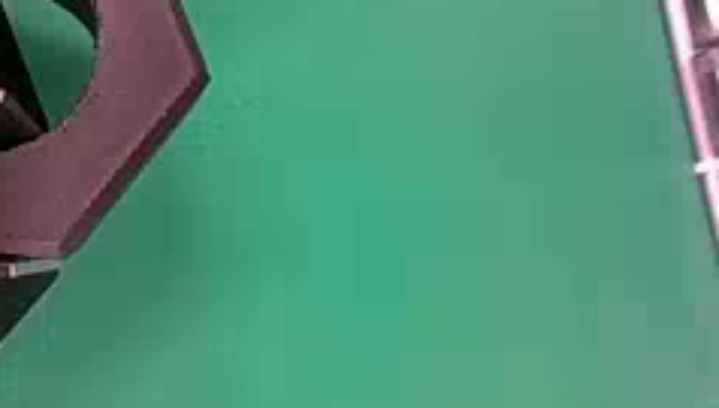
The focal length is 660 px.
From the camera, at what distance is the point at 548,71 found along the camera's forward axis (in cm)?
39.0

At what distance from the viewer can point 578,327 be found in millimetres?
370

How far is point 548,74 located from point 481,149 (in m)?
0.081

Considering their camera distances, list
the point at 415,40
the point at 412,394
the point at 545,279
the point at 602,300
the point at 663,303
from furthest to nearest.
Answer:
the point at 663,303
the point at 602,300
the point at 545,279
the point at 415,40
the point at 412,394

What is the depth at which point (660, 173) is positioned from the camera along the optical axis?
44.6cm

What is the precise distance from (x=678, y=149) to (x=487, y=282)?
221 mm

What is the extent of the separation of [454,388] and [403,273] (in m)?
0.060

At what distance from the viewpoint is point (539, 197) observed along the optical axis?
1.202 feet

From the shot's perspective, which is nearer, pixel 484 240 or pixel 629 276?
pixel 484 240

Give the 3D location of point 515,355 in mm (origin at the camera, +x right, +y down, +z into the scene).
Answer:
(78, 76, 337)

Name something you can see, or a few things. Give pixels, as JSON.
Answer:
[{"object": "nut", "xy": [149, 46]}]

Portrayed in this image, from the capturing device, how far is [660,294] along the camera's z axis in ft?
1.394

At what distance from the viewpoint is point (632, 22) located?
45.6 centimetres

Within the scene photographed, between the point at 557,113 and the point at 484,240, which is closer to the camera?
the point at 484,240

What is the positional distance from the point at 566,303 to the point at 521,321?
0.128 ft

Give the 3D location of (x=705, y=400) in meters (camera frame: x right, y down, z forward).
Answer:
(0.224, 0.127, 0.437)

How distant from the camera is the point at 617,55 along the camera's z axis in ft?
1.434

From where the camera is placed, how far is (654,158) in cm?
44.5
